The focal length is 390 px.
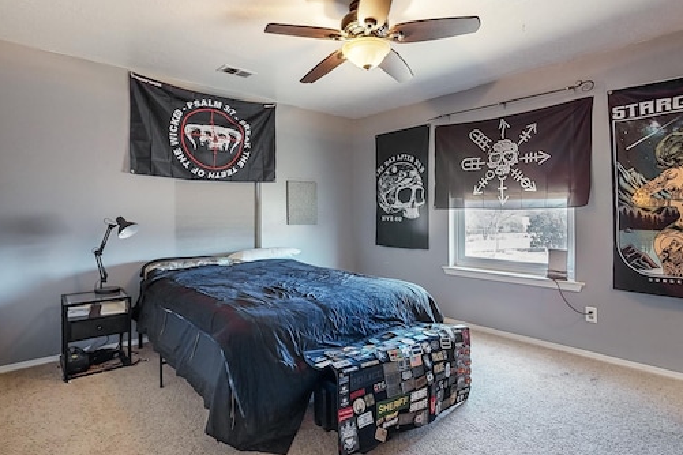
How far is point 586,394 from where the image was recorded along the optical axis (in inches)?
106

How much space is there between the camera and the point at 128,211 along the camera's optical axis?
3327 millimetres

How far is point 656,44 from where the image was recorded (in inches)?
117

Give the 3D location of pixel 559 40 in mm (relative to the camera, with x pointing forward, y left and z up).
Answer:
(2966, -1587, 1379)

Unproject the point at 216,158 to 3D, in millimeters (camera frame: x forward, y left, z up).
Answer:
(3831, 1261, 691)

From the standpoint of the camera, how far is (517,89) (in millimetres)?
3683

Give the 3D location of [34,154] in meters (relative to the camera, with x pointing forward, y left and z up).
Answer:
(2.84, 2.36, 0.56)

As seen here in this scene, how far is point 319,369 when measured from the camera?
1.96 meters

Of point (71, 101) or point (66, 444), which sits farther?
point (71, 101)

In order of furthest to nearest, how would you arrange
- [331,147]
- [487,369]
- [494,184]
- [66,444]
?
1. [331,147]
2. [494,184]
3. [487,369]
4. [66,444]

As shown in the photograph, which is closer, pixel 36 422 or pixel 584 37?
pixel 36 422

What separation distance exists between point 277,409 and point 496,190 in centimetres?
287

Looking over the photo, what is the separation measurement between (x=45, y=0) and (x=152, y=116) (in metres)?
1.27

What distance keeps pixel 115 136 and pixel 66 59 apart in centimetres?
68

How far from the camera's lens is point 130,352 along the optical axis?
2906 mm

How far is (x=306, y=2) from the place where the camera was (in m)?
2.30

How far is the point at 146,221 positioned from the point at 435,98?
3207 millimetres

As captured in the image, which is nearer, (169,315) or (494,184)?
(169,315)

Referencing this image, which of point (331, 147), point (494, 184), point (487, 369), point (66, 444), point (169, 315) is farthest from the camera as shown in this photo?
point (331, 147)

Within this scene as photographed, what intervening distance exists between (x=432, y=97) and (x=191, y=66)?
2511 mm

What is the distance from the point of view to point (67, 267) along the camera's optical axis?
3.02 m

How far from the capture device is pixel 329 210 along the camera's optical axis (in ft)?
16.4

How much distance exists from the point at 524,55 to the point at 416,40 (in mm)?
1469
